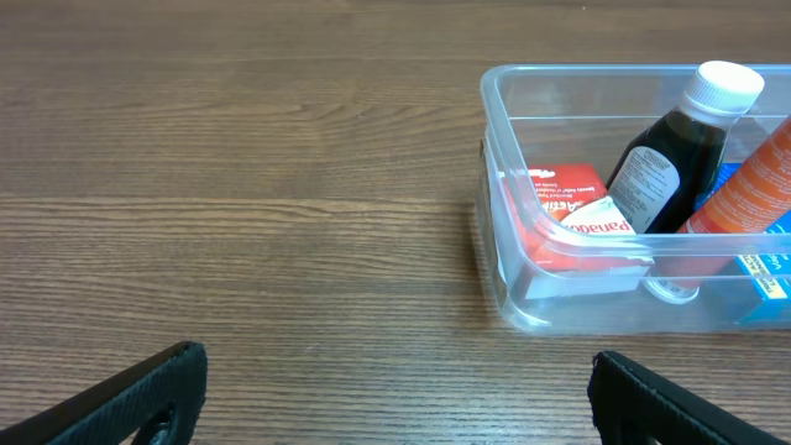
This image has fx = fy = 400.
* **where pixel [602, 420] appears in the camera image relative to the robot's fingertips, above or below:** below
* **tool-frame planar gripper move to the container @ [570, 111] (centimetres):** right by 11, then up by 2
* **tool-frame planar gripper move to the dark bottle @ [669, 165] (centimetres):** right by 15, then up by 0
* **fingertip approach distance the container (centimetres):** 19
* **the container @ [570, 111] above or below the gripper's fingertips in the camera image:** above
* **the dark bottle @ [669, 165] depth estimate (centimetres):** 23
